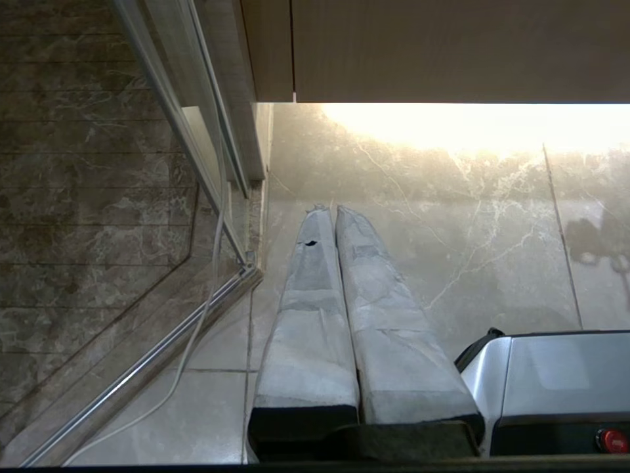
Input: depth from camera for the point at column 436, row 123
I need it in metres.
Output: 0.921
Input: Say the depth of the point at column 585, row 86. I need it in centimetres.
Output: 65.4
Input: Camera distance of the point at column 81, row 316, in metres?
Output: 0.712
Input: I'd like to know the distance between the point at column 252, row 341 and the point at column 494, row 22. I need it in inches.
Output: 23.2
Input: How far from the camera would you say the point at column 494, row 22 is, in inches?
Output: 21.4
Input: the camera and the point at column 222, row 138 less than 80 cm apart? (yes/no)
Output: yes
